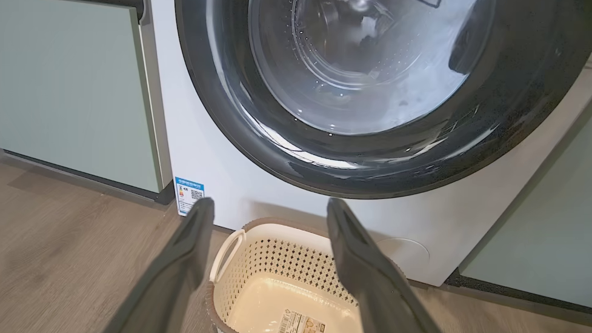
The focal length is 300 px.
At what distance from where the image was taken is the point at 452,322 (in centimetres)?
60.0

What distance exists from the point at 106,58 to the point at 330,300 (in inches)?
23.13

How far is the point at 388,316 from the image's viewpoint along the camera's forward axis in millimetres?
63

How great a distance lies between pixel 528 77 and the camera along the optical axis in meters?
0.34

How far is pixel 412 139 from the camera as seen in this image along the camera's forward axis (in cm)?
42.1

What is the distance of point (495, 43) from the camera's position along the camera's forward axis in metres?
0.34

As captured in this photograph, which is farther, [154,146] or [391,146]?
[154,146]

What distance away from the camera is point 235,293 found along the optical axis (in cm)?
54.7

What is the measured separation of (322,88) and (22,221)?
2.438 feet

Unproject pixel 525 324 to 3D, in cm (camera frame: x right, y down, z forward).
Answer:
(46.2, 32.0, 62.3)

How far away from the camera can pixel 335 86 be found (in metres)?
0.44

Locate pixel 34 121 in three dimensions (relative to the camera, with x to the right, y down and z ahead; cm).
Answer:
(-56.4, -9.8, 59.2)

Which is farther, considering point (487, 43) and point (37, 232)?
point (37, 232)

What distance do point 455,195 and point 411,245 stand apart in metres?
0.14

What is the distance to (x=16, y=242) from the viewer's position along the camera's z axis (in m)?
0.59

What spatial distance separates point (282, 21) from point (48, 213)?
27.51 inches

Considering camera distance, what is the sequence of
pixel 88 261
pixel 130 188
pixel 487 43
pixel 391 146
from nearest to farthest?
pixel 487 43 → pixel 391 146 → pixel 88 261 → pixel 130 188

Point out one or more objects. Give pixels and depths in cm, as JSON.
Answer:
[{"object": "washing machine door", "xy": [522, 105], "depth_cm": 35.1}, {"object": "pale green cabinet", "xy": [36, 74], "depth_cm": 51.5}]
